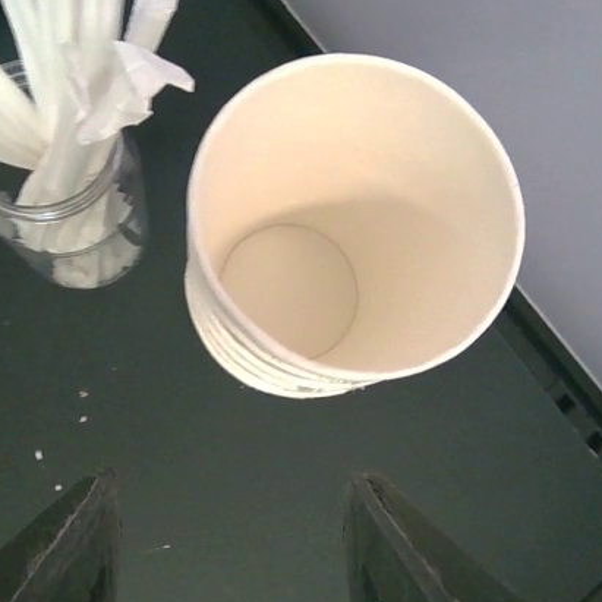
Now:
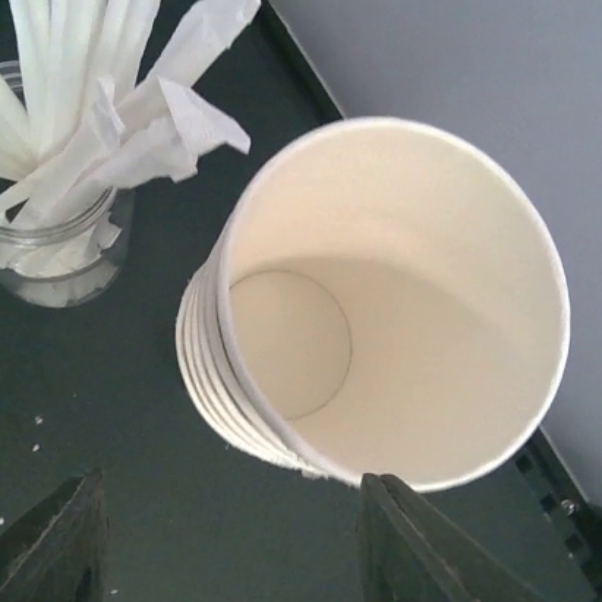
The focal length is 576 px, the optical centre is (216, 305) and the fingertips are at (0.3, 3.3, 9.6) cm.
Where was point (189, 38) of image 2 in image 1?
[145, 8]
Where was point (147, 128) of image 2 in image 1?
[111, 85]
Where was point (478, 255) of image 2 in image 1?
[440, 171]
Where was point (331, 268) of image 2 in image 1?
[322, 213]
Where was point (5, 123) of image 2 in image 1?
[16, 118]
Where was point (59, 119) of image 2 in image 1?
[60, 106]
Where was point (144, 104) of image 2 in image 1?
[111, 69]
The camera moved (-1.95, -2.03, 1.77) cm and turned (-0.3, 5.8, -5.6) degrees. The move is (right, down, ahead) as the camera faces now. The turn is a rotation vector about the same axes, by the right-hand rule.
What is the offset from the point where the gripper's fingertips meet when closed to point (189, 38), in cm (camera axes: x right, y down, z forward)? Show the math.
In image 1: (145, 8)
Lens distortion: small
Without the rotation = (145, 8) rotated by (0.3, -5.8, 5.6) degrees = (115, -9)
Parallax in x = 115 - 189 = -74 px
Pixels from centre = 115 - 216 = -101 px
Depth = (focal length * move right - pixels from centre * move ahead) / parallax = (576 * (-1.95) - (-101) * 1.77) / (-74) = (-1123.2 - (-178.77)) / (-74) = -944.43 / (-74) = 12.8 cm
Right of the camera = (x - centre x) * depth / focal length = (189 - 216) * 12.8 / 576 = -0.6 cm
Down from the camera = (y - centre y) * depth / focal length = (38 - 305) * 12.8 / 576 = -5.9 cm
Offset = (right, down, depth) - fingertips = (-0.6, -5.9, 12.8) - (0.3, 3.3, 9.6) = (-0.9, -9.2, 3.2) cm
Would closing now pinch that exact spot? no
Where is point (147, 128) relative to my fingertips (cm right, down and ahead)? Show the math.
In image 1: (111, 85)
Lens distortion: small
Without the rotation = (111, 85) rotated by (0.3, -5.8, 5.6) degrees = (72, 64)
Parallax in x = 72 - 147 = -75 px
Pixels from centre = 72 - 216 = -144 px
Depth = (focal length * move right - pixels from centre * move ahead) / parallax = (576 * (-1.95) - (-144) * 1.77) / (-75) = (-1123.2 - (-254.88)) / (-75) = -868.32 / (-75) = 11.6 cm
Right of the camera = (x - centre x) * depth / focal length = (147 - 216) * 11.6 / 576 = -1.4 cm
Down from the camera = (y - centre y) * depth / focal length = (128 - 305) * 11.6 / 576 = -3.6 cm
Offset = (right, down, depth) - fingertips = (-1.4, -3.6, 11.6) - (0.3, 3.3, 9.6) = (-1.7, -6.9, 2.0) cm
Would closing now pinch that exact spot? no
